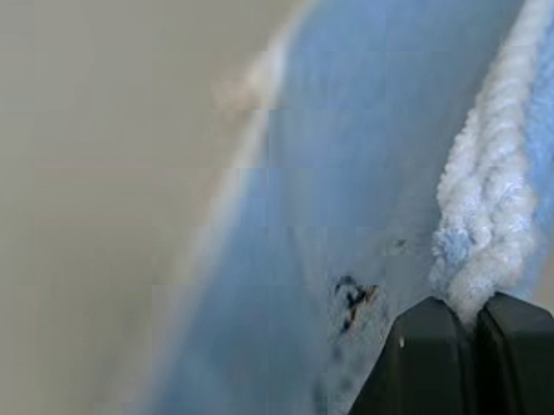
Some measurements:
Query: In this picture, how far from the camera is pixel x=496, y=85 (millimeters)? No need to be exact. Digits only.
Result: 115
Query: Please tell me the depth of pixel x=425, y=397 as seen from the camera. Report lengths in millimeters. No need to be exact. Digits only.
Result: 68
Query: Depth check: which is nearer the camera, pixel x=406, y=364 or pixel x=202, y=123?
Result: pixel x=406, y=364
Query: Could you estimate how far pixel x=490, y=214 is from the camera (millimeters)? No need to be exact. Digits only.
Result: 97
Query: Checking: how far is pixel x=534, y=390 from my camera right now (millimeters)? No need to be exact. Digits only.
Result: 66
